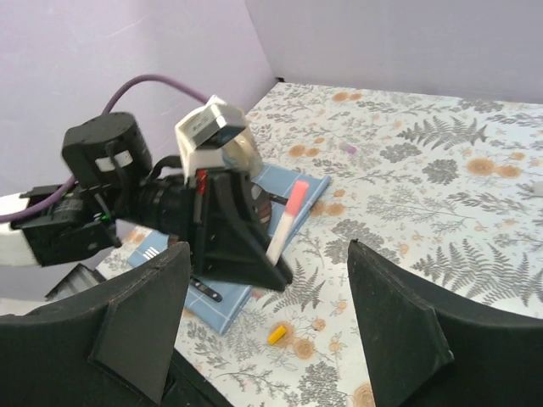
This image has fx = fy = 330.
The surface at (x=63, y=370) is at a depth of 6.1 cm.
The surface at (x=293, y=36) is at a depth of 85.7 cm.
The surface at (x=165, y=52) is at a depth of 75.2 cm.
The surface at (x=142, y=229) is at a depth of 76.5 cm.
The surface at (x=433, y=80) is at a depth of 70.8 cm.
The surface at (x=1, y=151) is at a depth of 58.9 cm.
